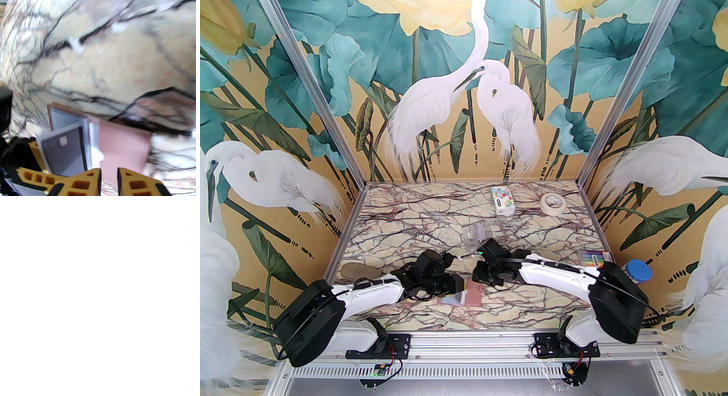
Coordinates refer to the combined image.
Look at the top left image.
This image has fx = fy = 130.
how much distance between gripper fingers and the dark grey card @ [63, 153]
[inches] The gap is 2.8 in.
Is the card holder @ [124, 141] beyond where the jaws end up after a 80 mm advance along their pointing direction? No.
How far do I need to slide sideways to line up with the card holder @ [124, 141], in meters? Something like 0.012 m right.
